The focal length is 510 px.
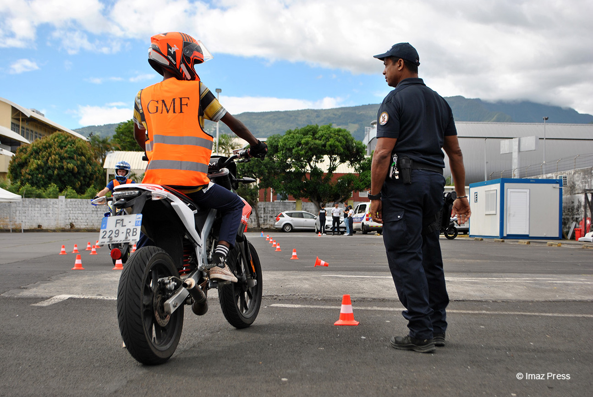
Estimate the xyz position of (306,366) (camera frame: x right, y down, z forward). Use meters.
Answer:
(0.06, 0.99, 3.01)

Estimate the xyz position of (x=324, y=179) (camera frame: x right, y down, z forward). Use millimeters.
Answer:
(2119, -1430, 38406)

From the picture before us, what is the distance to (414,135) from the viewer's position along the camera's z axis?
3553mm

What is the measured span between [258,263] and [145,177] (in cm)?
138

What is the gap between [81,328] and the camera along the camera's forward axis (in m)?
3.98

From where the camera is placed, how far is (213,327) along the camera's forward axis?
13.6ft

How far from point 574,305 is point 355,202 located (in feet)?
162

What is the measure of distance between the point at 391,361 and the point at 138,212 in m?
1.78

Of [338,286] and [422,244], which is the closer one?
[422,244]

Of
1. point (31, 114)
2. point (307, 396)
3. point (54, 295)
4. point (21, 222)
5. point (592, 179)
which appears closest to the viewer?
point (307, 396)

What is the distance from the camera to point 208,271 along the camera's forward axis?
347cm

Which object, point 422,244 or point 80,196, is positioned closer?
point 422,244

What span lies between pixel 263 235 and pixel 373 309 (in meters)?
19.2

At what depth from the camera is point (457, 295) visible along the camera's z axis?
5.72 m

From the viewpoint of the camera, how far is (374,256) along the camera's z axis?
11938 millimetres

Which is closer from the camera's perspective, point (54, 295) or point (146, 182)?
point (146, 182)

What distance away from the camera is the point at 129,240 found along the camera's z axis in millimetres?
2902

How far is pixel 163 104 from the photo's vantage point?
3.46m

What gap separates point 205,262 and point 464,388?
1839mm

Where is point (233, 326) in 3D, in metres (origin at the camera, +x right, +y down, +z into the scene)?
(-0.50, 1.02, 4.09)

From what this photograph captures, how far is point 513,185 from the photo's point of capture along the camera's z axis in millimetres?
21531

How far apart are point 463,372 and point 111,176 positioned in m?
50.8

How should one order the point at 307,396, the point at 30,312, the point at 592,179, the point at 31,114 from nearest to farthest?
the point at 307,396 < the point at 30,312 < the point at 592,179 < the point at 31,114
